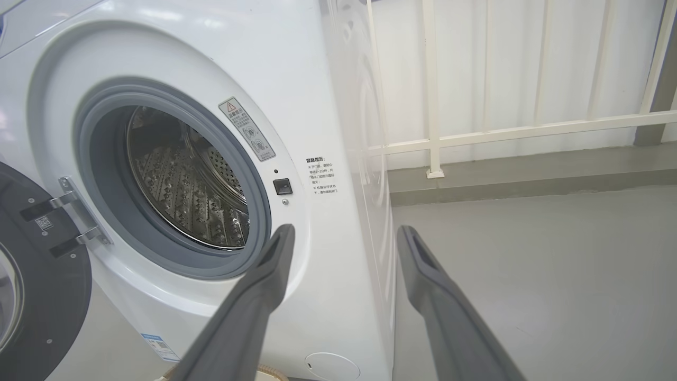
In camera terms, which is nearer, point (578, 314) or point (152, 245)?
point (152, 245)

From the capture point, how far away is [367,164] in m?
0.376

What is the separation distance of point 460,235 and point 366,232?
2.118ft

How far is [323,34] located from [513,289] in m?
0.720

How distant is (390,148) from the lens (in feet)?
3.483

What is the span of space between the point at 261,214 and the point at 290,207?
4.7cm

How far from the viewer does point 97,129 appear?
356 millimetres

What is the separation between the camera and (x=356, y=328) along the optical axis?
1.310 ft

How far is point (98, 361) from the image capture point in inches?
26.70

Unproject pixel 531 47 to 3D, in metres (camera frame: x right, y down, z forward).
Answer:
(0.670, -0.492, 0.855)

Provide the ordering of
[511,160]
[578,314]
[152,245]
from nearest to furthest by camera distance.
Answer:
[152,245] < [578,314] < [511,160]

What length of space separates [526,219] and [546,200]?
153 mm

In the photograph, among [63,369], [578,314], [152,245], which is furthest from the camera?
[63,369]

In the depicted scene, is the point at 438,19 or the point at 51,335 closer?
the point at 51,335

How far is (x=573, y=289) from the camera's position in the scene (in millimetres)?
589

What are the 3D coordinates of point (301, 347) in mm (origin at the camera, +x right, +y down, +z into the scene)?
(-62, 281, 460)

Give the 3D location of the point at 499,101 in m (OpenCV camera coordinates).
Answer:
(0.615, -0.337, 0.960)

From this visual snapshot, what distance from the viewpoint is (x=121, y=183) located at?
438mm

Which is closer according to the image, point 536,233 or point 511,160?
point 536,233

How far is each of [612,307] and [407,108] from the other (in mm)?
823

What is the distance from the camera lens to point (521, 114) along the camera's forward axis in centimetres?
96.2

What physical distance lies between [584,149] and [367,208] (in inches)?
48.05

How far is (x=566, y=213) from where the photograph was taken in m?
0.828
